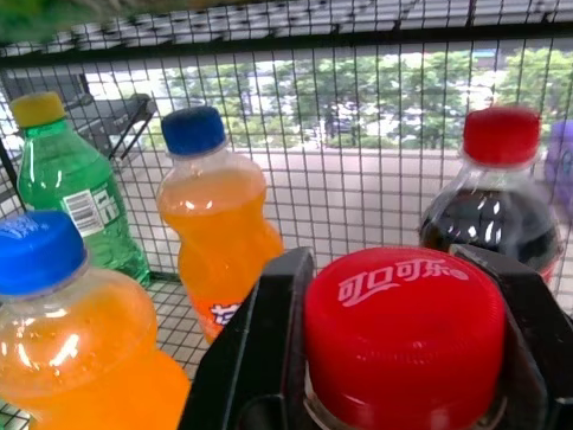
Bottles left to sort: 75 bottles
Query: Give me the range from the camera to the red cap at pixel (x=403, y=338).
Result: About 6.4 cm.
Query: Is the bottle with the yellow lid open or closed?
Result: It is closed, with its lid on.
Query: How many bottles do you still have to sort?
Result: I still have 75 bottles left to sort.
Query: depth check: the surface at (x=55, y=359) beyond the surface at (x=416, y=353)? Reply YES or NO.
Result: YES.
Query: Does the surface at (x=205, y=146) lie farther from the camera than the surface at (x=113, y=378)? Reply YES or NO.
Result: YES.
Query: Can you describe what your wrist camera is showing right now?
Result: Several plastic soda bottles with colourful caps stand in a black wire mesh enclosure. Two hold orange drink, one is green with a yellow cap, and a red-capped one holds dark soda, while another red cap is close up between the dark gripper fingers. Green trees are visible beyond the mesh.
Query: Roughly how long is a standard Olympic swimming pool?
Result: 50 metres
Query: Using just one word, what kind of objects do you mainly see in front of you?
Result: Bottles
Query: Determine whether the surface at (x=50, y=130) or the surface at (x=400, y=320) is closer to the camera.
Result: The surface at (x=400, y=320).
